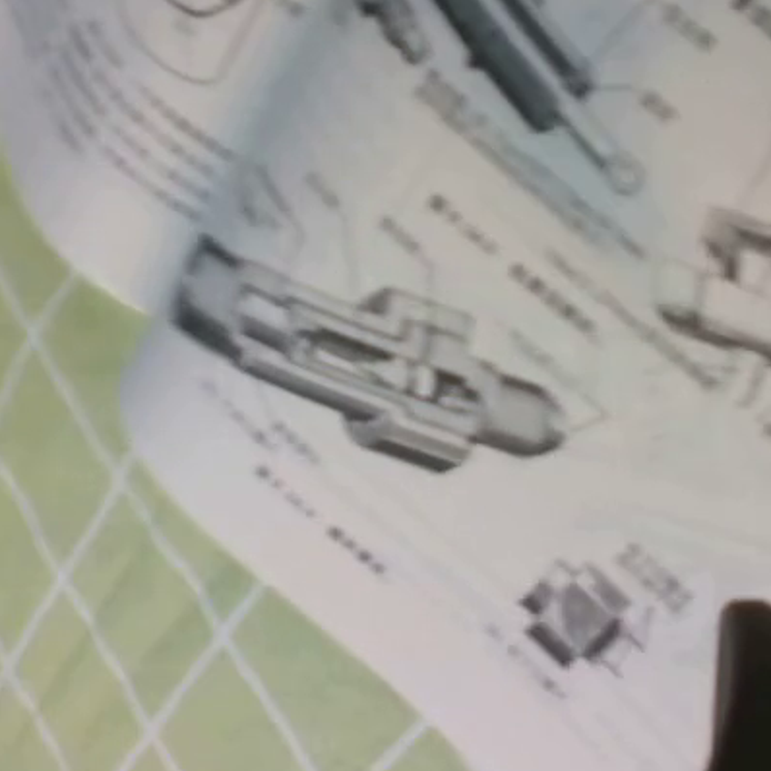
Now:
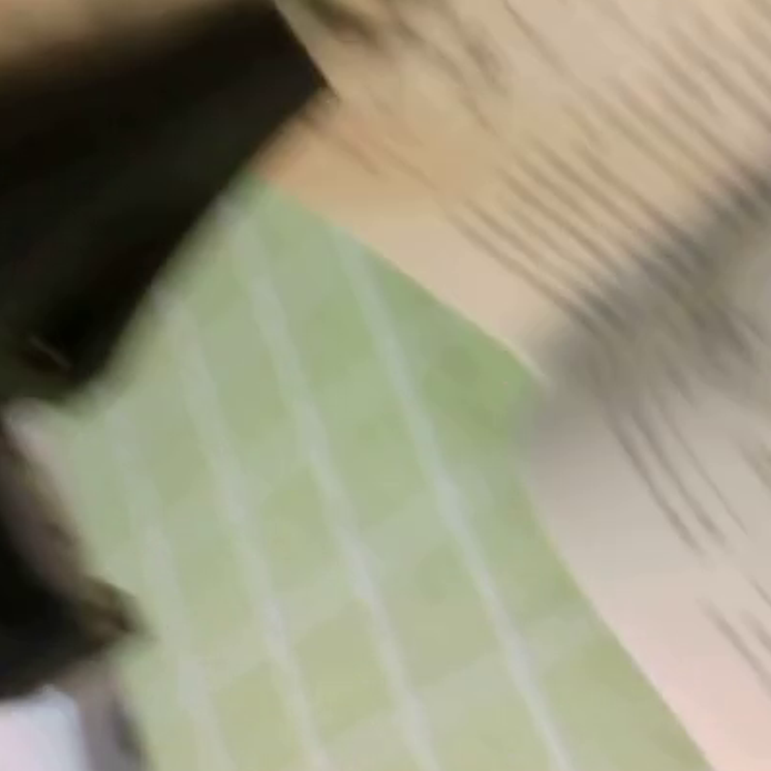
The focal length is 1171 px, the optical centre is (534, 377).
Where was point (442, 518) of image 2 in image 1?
[85, 476]
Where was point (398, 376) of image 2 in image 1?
[13, 335]
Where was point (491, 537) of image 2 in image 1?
[133, 482]
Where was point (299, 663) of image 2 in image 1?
[2, 674]
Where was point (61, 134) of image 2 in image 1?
out of view
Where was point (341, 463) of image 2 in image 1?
out of view
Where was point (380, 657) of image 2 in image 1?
[68, 644]
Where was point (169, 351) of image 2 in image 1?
out of view
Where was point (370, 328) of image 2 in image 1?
out of view
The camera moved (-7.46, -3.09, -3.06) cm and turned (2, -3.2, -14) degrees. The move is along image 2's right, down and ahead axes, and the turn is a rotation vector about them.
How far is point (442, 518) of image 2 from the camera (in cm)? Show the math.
Same point in image 1: (85, 476)
Lens distortion: small
Corrected for the turn = (85, 476) rotated by (-2, 3.2, 14) degrees = (142, 413)
Disparity in x = 142 - 442 = -300 px
Pixels from centre = 142 - 534 = -392 px
Depth = (focal length · move right - pixels from centre · move ahead) / disparity = (1171 · (-7.46) - (-392) · (-3.06)) / (-300) = (-8735.66 - 1199.52) / (-300) = -9935.18 / (-300) = 33.1 cm
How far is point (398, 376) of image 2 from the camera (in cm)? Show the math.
Same point in image 1: (13, 335)
Lens distortion: small
Corrected for the turn = (13, 335) rotated by (-2, 3.2, 14) degrees = (110, 262)
Disparity in x = 110 - 398 = -288 px
Pixels from centre = 110 - 534 = -424 px
Depth = (focal length · move right - pixels from centre · move ahead) / disparity = (1171 · (-7.46) - (-424) · (-3.06)) / (-288) = (-8735.66 - 1297.44) / (-288) = -10033.1 / (-288) = 34.8 cm
